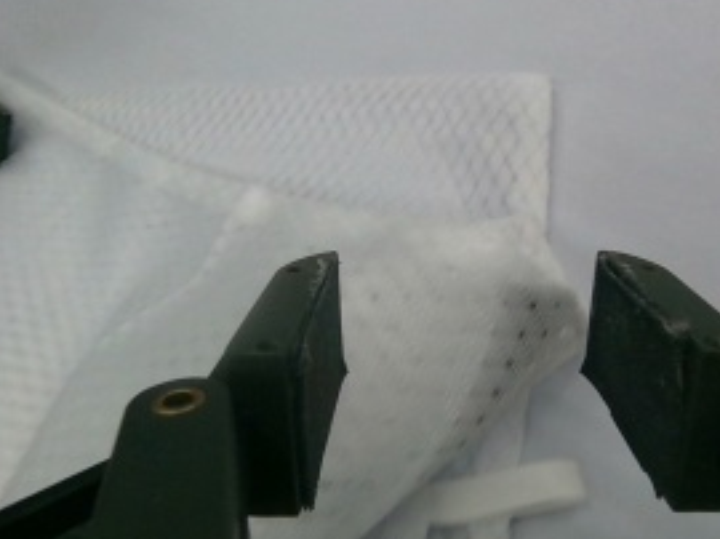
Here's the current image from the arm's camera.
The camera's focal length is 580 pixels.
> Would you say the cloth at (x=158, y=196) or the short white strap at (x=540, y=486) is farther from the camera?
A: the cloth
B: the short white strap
A
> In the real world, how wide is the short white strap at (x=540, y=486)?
0.01 m
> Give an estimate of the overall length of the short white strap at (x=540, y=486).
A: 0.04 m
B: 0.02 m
A
